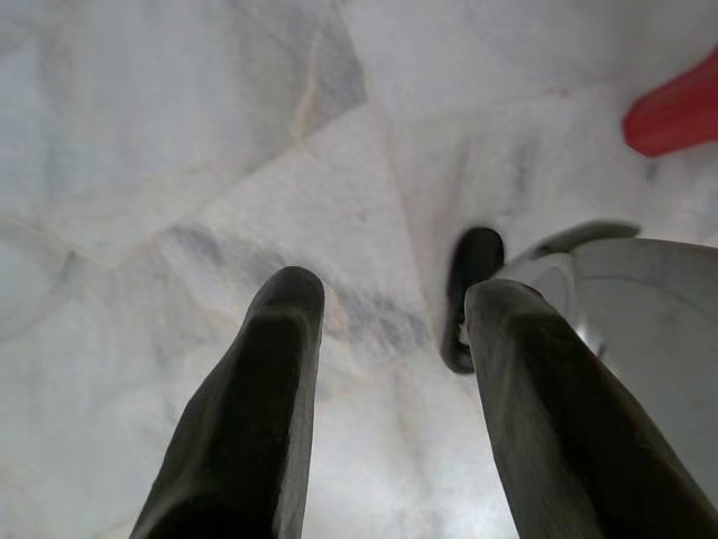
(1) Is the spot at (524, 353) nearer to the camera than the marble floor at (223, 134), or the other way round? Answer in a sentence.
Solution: In the depth comparison of the marble floor at (223, 134) and the spot at (524, 353), the closer one is the spot at (524, 353).
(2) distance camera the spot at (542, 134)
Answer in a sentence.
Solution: Measured from the camera, the spot at (542, 134) is 604 millimetres away.
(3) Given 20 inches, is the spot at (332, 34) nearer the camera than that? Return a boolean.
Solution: False
